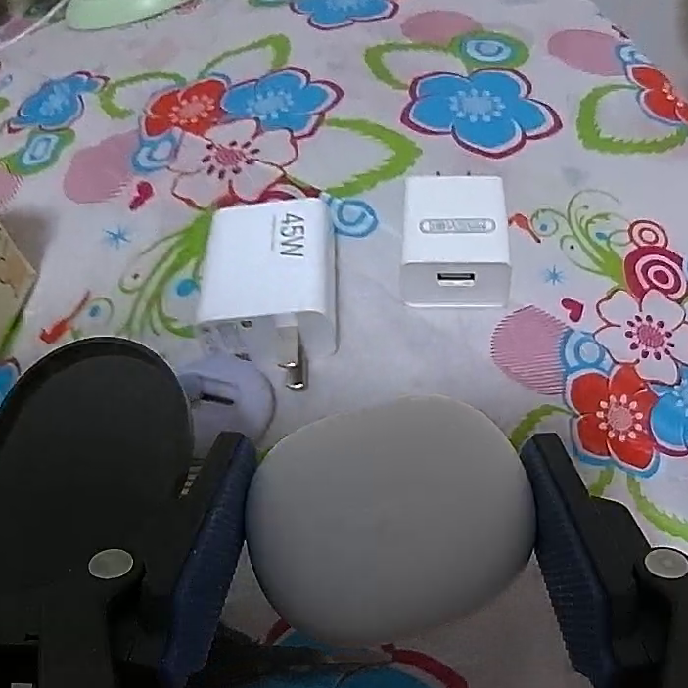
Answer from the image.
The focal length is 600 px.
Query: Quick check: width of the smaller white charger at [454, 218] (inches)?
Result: 1.4
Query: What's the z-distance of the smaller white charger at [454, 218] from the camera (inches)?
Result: 8.4
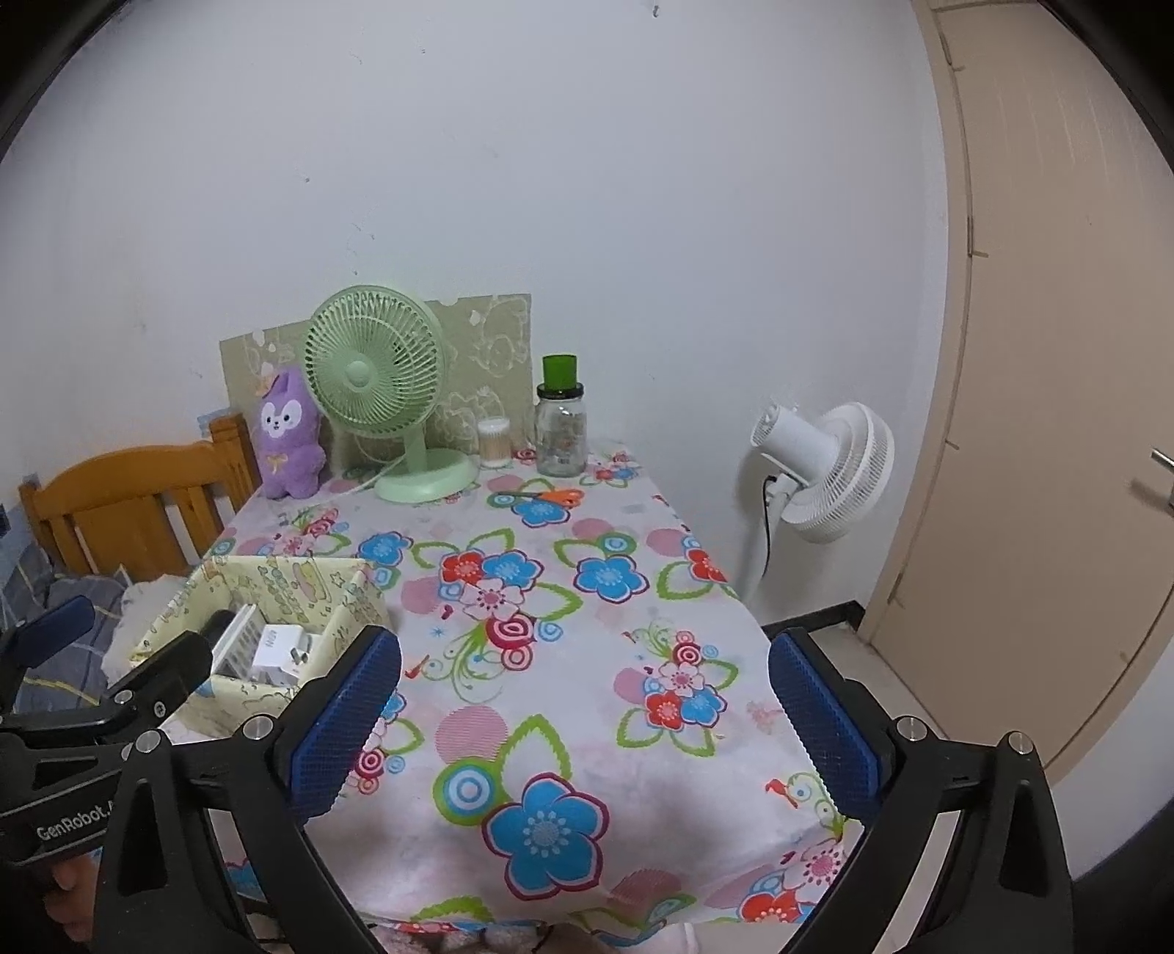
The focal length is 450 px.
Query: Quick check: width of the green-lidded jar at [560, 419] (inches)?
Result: 2.9
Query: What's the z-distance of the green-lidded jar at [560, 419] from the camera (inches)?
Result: 26.5
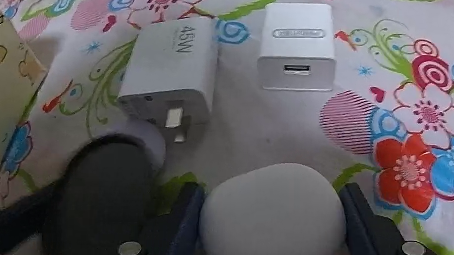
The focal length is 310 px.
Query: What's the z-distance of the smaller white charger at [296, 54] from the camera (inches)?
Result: 5.6
